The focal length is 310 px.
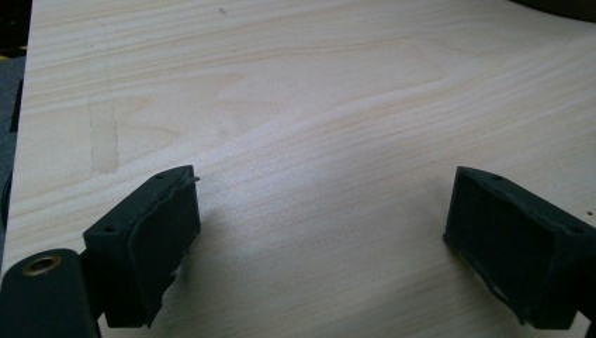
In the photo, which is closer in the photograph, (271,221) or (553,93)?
(271,221)

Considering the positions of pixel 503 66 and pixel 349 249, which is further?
pixel 503 66

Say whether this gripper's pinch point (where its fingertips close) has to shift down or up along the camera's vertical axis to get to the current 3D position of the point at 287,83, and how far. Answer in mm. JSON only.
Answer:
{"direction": "up", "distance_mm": 43}

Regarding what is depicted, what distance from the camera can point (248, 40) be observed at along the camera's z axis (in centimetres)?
14.5

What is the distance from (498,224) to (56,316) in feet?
0.282

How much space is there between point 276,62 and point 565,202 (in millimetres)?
124

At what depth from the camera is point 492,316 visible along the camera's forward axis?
9.1 cm

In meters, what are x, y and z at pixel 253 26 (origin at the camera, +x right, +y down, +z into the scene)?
(-0.021, -0.070, 0.149)

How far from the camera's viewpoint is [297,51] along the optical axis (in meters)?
0.141

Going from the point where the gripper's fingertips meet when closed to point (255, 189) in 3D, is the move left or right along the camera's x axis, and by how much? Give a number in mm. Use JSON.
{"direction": "left", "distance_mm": 25}

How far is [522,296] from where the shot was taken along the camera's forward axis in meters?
0.064

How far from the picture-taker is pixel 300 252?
99 mm

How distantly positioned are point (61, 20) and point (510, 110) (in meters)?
0.215

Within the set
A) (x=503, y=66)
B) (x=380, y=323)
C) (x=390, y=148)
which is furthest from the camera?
(x=503, y=66)

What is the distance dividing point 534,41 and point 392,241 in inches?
4.96

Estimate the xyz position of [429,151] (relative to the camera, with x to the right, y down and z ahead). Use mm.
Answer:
(51, -6, 116)

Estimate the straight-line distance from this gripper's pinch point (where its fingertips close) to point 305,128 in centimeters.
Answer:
2.5

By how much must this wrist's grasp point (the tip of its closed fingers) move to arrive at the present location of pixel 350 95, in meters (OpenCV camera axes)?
(0.012, -0.038, 0.017)

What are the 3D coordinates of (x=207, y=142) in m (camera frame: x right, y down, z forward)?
(-0.035, -0.010, 0.118)

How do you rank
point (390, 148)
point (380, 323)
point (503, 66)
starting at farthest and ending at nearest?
1. point (503, 66)
2. point (390, 148)
3. point (380, 323)

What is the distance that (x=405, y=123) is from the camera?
12.2cm

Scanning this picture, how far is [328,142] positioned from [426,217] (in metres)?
0.044

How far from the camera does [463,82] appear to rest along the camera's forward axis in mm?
132

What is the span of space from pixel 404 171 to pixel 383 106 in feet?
0.099

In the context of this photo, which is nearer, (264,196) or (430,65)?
(264,196)

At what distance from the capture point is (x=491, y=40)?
145 mm

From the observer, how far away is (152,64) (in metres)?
0.137
